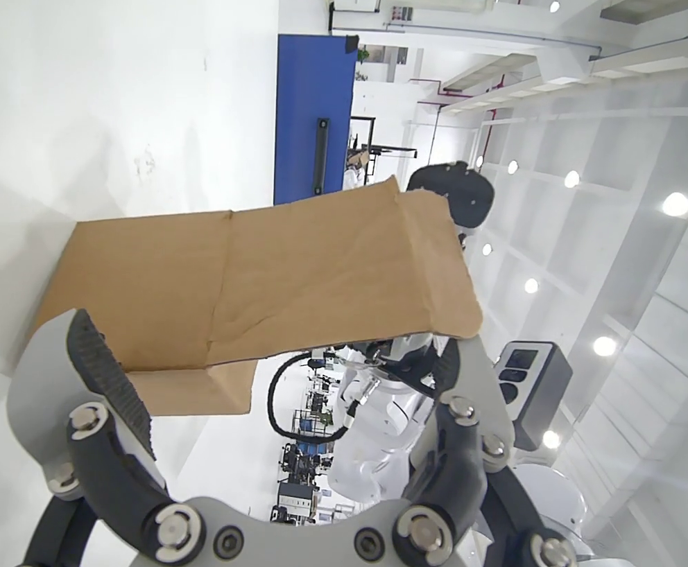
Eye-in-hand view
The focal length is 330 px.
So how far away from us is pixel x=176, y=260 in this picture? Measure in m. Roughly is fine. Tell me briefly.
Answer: The range from the camera to pixel x=176, y=260 is 0.14 metres.
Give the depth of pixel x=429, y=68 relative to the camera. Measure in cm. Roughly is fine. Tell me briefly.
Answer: Pixel x=429, y=68 sits 650 centimetres from the camera.
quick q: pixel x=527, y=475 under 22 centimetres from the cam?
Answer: no
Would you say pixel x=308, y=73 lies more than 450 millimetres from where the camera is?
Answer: yes
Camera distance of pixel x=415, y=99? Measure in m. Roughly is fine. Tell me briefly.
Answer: The z-distance from the camera to pixel x=415, y=99 is 6.66 metres.
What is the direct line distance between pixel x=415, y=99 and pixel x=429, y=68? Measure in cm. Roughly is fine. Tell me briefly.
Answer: Measured in 3D, the distance from pixel x=415, y=99 to pixel x=429, y=68 is 55 centimetres.
